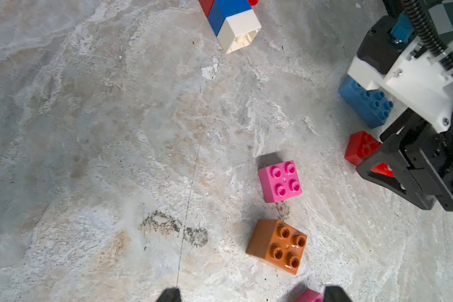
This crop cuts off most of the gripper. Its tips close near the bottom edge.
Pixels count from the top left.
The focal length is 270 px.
Relative to the gripper, how far over to the left or right is the blue oblong brick at (366, 102)? Tell me briefly.
=> 14 centimetres to the right or so.
The blue oblong brick at (366, 102) — how far ahead of the fingertips along the approach axis? Tell me briefly.
=> 24 centimetres.
